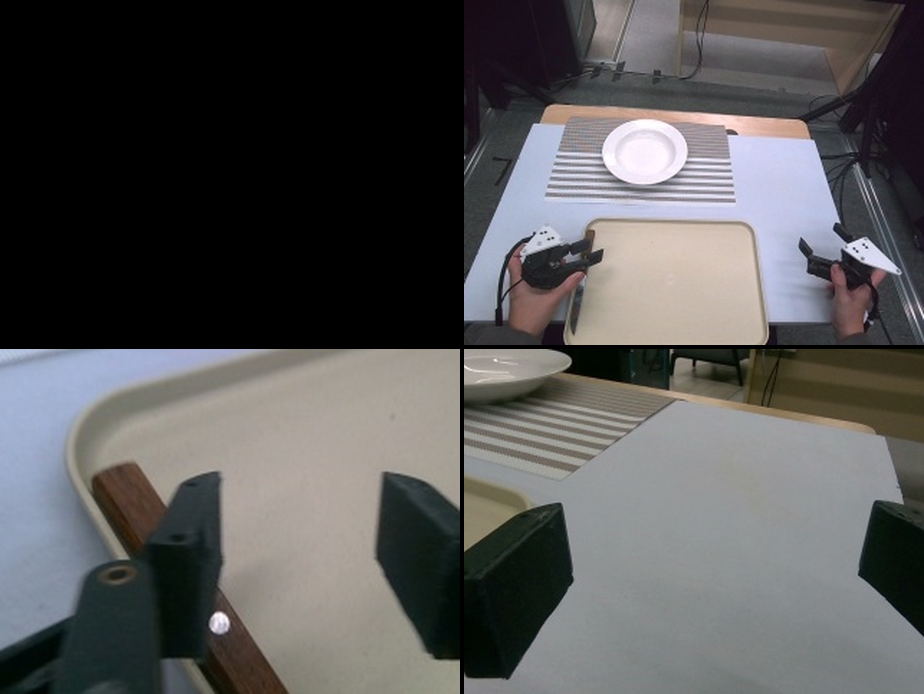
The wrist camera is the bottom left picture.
the spot at pixel (181, 467) camera distance (centimeters) = 16
the spot at pixel (87, 497)/the spot at pixel (98, 582) closer to camera = spot at pixel (98, 582)
the brown wooden handle located at (127, 497) depth estimate (centimeters) = 13
further back: the spot at pixel (458, 451) or the spot at pixel (179, 470) = spot at pixel (458, 451)
the spot at pixel (378, 447) depth from viewpoint (centimeters) = 18
